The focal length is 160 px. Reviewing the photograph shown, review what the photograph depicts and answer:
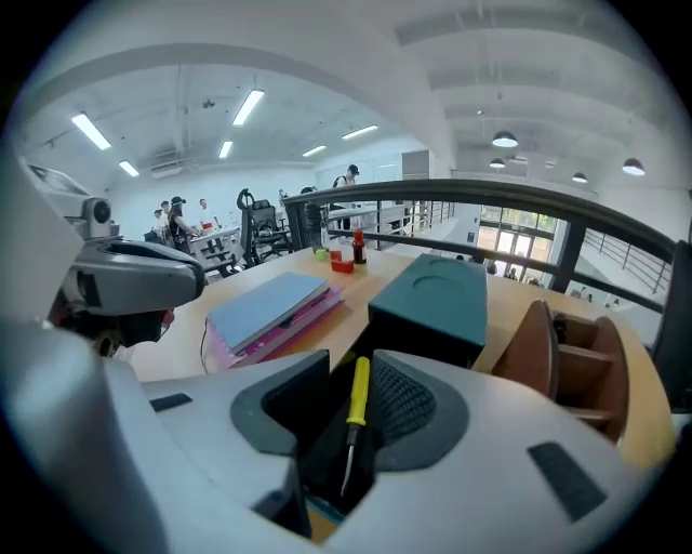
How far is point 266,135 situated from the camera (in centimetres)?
392.8

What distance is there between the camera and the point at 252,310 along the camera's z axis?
0.261 m

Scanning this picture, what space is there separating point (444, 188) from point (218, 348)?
72.5 centimetres

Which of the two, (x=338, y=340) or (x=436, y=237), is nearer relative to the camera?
(x=338, y=340)

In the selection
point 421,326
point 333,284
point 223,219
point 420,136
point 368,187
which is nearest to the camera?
point 421,326

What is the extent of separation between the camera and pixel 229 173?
14.008 feet

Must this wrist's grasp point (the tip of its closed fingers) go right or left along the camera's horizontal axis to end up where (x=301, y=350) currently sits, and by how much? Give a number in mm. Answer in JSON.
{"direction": "left", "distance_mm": 70}

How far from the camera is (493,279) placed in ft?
1.223

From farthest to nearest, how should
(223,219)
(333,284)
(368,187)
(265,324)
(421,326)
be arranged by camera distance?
(223,219), (368,187), (333,284), (265,324), (421,326)

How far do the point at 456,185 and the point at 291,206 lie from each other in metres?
1.099

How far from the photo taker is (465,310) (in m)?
0.187

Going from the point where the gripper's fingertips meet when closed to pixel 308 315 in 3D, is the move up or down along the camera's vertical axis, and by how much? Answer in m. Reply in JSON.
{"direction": "down", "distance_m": 0.025}

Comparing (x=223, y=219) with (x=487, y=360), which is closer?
(x=487, y=360)

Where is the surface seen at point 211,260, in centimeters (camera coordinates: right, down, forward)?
(-134.8, -10.4, 129.3)

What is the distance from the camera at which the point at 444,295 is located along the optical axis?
221mm

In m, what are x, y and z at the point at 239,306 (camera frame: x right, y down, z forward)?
(-0.211, 0.068, 0.270)

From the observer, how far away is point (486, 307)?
0.184m

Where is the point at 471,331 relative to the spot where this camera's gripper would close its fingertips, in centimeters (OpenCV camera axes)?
(14.5, 1.6, 4.8)

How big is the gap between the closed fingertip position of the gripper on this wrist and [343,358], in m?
0.071

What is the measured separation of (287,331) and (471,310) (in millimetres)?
274

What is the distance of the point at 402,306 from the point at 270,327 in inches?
7.82

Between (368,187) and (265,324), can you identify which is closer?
(265,324)

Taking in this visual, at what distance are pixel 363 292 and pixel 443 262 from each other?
192 mm

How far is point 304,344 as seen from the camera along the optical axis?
245 mm

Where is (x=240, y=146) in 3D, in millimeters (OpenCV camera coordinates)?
(-3566, -4035, 3902)

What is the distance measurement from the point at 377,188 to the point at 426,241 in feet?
0.996

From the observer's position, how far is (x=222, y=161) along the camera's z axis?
12.899ft
